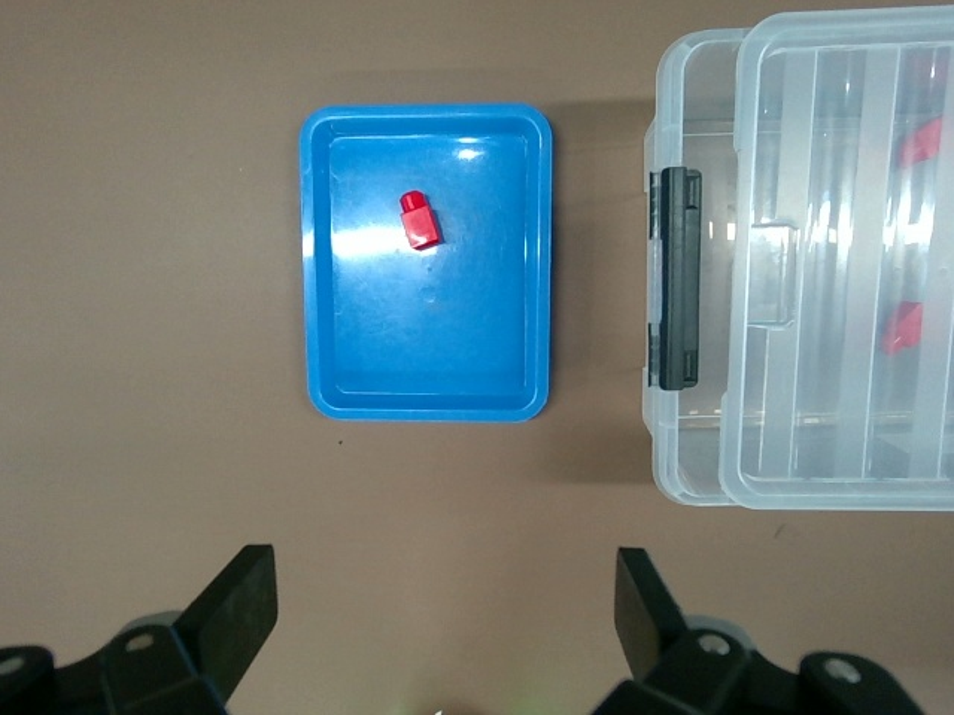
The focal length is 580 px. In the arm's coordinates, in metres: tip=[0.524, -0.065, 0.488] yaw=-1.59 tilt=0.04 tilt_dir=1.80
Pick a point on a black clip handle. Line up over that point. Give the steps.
Black clip handle: pixel (681, 276)
Going straight down, the gripper lands at: (490, 376)
Error right in the image ~ 0.157 m
Error up in the image ~ 0.098 m
Image right, in the arm's axes = (cos(yaw), sin(yaw)) = (cos(-1.59), sin(-1.59)) = (-0.019, -1.000)
Image up, in the arm's axes = (-sin(yaw), cos(yaw)) = (1.000, -0.019)
Move = error right * image right + error up * image up = 0.157 * (-0.019, -1.000) + 0.098 * (1.000, -0.019) = (0.095, -0.159) m
Target = tip + move = (0.524, -0.065) + (0.095, -0.159) = (0.619, -0.224) m
Distance to move = sqrt(0.095**2 + (-0.159)**2) = 0.185 m
Lined up before moving (within 0.02 m)? 0.185 >= 0.02, so no
